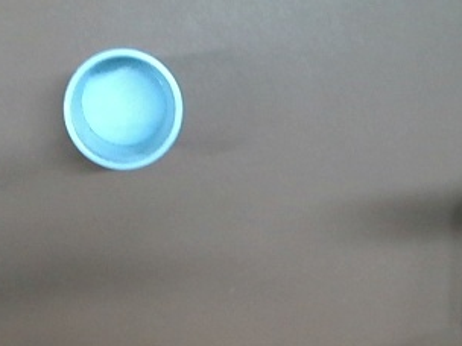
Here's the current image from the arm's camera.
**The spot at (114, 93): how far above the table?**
2.0cm

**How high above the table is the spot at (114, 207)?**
0.0cm

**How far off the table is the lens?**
55.3cm

